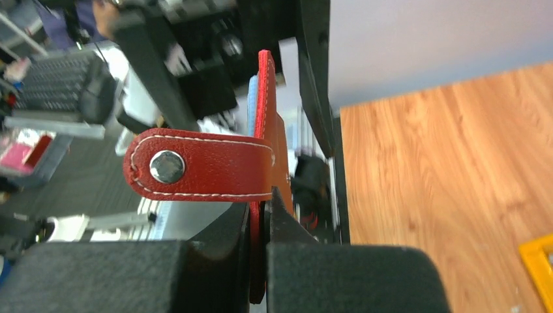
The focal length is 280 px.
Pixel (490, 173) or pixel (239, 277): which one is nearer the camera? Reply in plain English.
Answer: Between pixel (490, 173) and pixel (239, 277), the one closer to the camera is pixel (239, 277).
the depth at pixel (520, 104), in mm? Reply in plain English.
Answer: Pixel (520, 104) lies at roughly 567 millimetres from the camera.
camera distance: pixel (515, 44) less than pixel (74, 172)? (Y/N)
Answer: Y
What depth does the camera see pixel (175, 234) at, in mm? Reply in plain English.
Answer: The image puts pixel (175, 234) at a depth of 725 millimetres.
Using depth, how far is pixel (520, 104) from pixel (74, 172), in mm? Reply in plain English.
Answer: A straight line from pixel (520, 104) to pixel (74, 172) would be 3355 millimetres long.
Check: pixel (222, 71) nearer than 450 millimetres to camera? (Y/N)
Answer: Y
